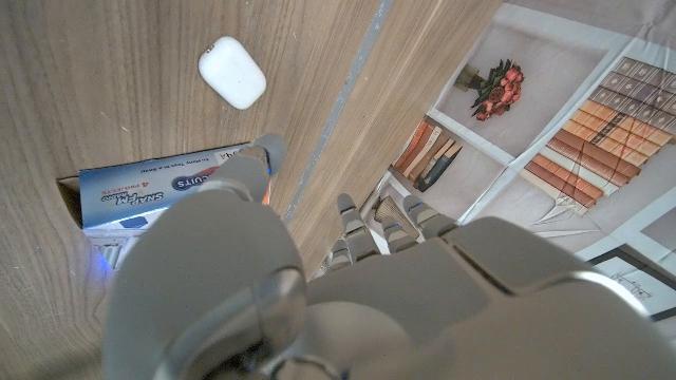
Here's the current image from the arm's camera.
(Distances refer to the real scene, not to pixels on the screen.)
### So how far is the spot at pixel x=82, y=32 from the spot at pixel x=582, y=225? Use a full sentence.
Between the spot at pixel x=82, y=32 and the spot at pixel x=582, y=225, the distance is 24.1 in.

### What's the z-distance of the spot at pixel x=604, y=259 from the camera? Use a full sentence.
The distance from the camera to the spot at pixel x=604, y=259 is 14.0 in.

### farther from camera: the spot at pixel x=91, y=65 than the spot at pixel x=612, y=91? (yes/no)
No

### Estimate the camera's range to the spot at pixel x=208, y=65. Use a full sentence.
Relative to the camera, the spot at pixel x=208, y=65 sits at a depth of 8.0 in.

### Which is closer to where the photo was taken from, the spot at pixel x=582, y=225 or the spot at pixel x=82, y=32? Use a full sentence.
Weighing the spot at pixel x=582, y=225 against the spot at pixel x=82, y=32 for camera distance, the nearer is the spot at pixel x=82, y=32.

